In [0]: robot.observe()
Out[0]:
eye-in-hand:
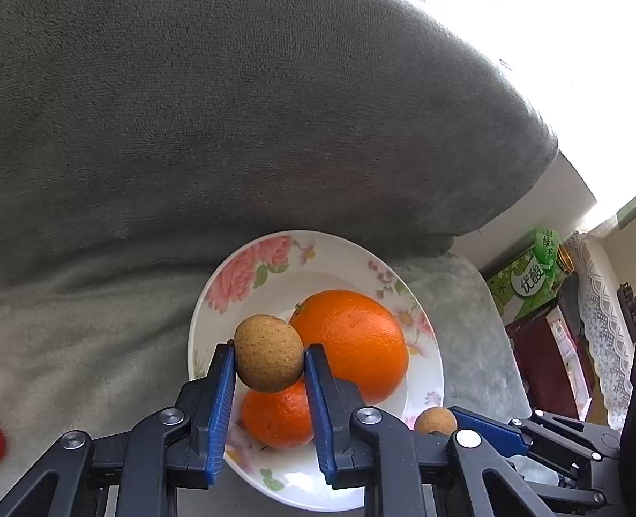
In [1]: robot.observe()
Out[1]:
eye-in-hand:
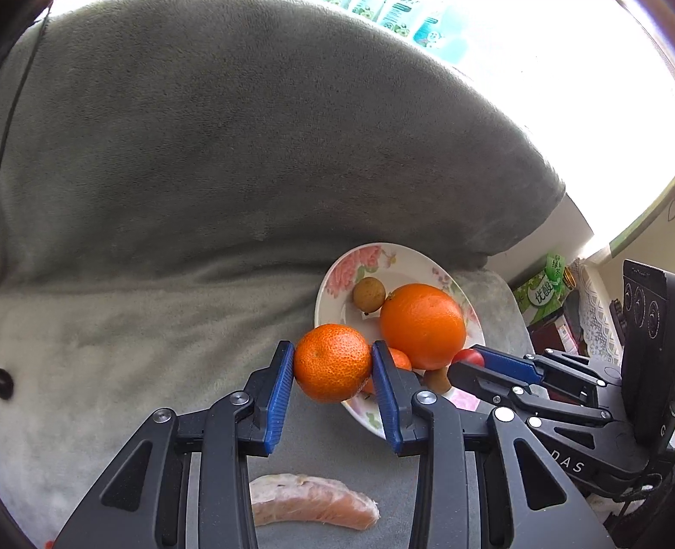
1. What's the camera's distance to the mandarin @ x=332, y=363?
Roughly 4.1 inches
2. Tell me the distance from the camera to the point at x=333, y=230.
Roughly 8.5 inches
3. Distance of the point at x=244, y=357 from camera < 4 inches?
No
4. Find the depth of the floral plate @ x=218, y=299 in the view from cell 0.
Roughly 6.9 inches
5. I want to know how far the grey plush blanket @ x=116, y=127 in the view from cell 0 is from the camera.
Roughly 4.3 inches
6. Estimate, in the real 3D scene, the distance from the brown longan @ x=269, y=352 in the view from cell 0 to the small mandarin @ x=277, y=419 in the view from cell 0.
Roughly 2.1 inches
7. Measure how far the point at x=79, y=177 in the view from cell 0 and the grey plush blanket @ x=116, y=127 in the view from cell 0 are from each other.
Roughly 1.3 inches
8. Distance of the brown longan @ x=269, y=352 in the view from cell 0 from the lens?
Roughly 4.3 inches
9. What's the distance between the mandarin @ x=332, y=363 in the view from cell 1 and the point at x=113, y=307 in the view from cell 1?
Roughly 6.5 inches
